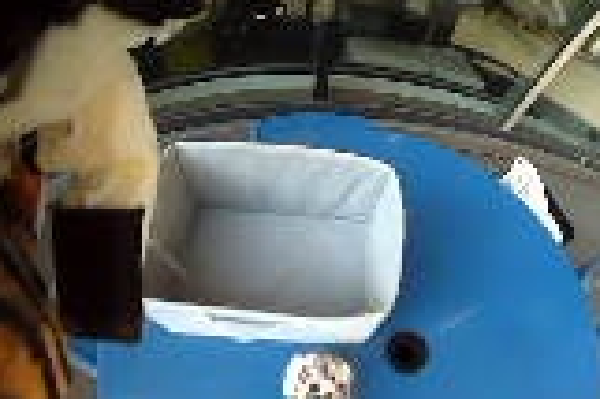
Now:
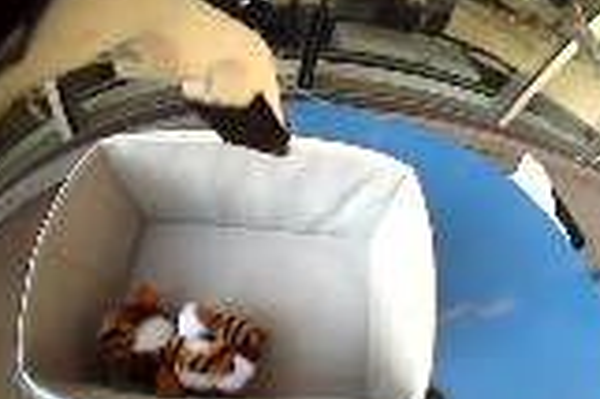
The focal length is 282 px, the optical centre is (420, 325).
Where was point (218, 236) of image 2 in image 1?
[255, 219]
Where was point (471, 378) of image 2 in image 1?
[447, 329]
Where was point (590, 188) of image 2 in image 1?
[595, 189]
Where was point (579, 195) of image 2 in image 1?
[582, 197]
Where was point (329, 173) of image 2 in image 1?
[337, 173]
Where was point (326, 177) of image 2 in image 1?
[335, 176]
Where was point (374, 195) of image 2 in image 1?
[369, 189]
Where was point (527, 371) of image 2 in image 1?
[498, 329]
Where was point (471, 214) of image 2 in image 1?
[453, 205]
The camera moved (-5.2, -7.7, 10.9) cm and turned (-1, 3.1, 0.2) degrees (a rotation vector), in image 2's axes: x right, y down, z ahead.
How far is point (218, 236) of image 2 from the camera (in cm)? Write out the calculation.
Same point in image 1: (255, 219)
Lens distortion: too large to triangulate
Estimated depth: about 29.8 cm
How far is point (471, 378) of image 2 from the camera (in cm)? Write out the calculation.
Same point in image 1: (447, 329)
Lens distortion: small
Corrected for the turn = (447, 329) rotated by (1, -3.1, -0.2) degrees = (432, 324)
Disparity in y = 324 - 378 = -54 px
Pixels from centre = 324 - 325 = -1 px
Depth = (focal length * move down - pixels from centre * move ahead) / disparity = (282 * (-7.7) - (-1) * 10.9) / (-54) = (-2171.4 - (-10.9)) / (-54) = -2160.5 / (-54) = 40.0 cm
